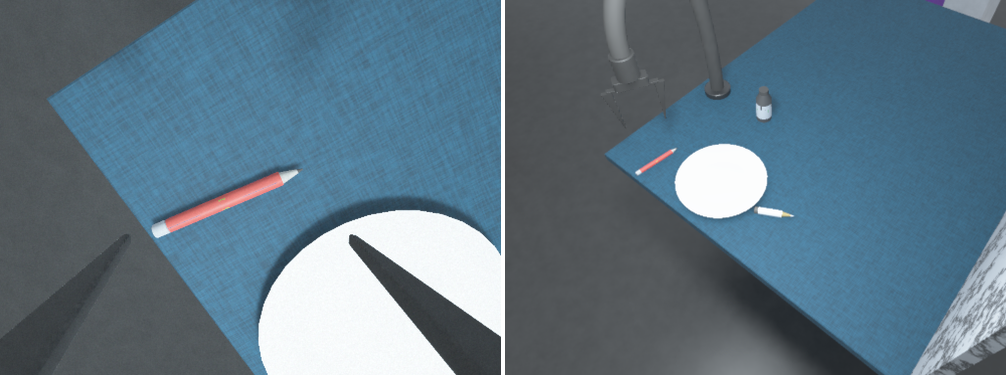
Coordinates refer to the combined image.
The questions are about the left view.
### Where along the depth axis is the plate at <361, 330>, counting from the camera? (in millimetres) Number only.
355

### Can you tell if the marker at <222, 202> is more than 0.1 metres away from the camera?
yes

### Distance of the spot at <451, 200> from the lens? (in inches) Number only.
12.6

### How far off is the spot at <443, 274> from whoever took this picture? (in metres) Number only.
0.341

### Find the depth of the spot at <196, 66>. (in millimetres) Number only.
257

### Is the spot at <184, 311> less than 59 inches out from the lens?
yes

